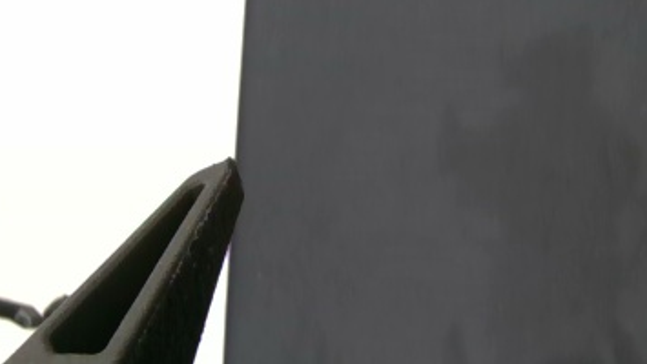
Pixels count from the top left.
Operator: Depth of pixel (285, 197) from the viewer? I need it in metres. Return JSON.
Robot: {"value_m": 0.463}
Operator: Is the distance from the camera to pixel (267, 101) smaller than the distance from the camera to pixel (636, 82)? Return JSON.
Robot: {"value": false}
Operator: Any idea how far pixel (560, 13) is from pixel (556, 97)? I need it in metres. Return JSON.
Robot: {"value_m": 0.065}
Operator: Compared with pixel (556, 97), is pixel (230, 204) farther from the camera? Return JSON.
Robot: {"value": false}
